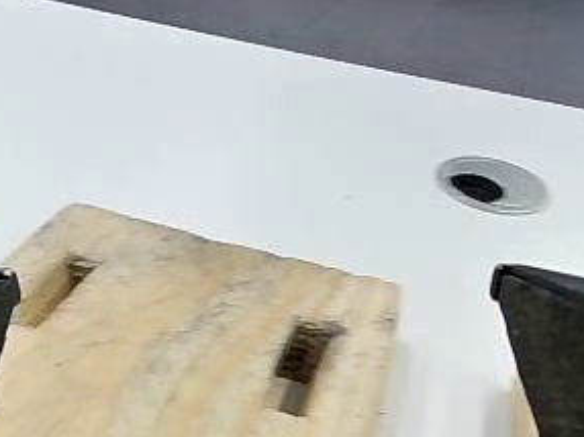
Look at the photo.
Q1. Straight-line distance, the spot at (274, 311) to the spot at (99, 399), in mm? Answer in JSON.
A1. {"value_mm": 65}

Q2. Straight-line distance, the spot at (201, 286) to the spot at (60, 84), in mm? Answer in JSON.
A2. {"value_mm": 252}

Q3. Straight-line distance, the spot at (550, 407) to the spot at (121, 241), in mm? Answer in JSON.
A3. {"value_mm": 181}

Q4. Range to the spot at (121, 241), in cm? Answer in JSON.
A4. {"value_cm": 23.4}

